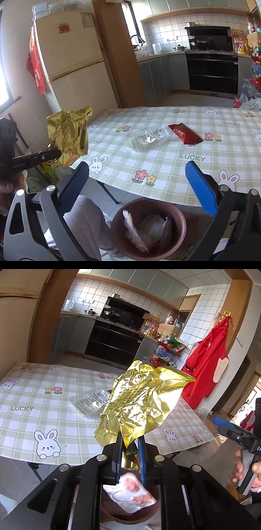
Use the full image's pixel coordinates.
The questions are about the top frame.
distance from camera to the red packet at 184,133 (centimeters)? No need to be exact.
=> 45 cm
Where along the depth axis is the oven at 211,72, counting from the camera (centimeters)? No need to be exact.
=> 153 cm
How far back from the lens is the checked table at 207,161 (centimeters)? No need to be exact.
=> 35 cm
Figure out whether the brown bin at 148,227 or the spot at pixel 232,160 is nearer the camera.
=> the spot at pixel 232,160
